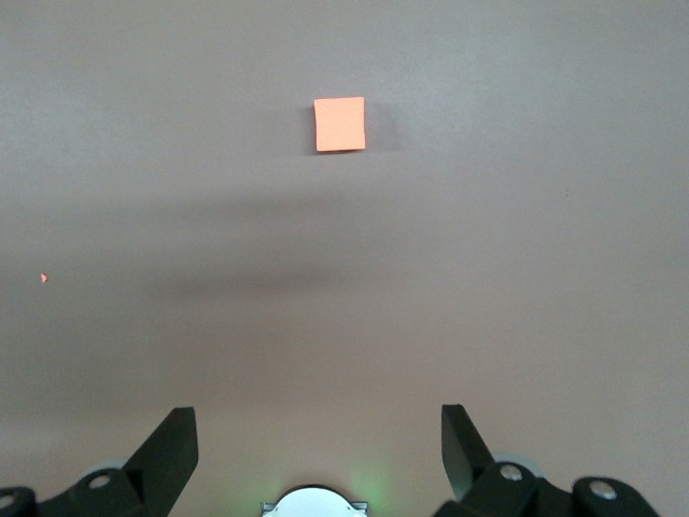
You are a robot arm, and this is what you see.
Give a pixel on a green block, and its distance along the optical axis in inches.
I don't see a green block.
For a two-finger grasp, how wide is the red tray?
I can't find the red tray in this picture.
Find an orange block and give the pixel.
<339, 125>
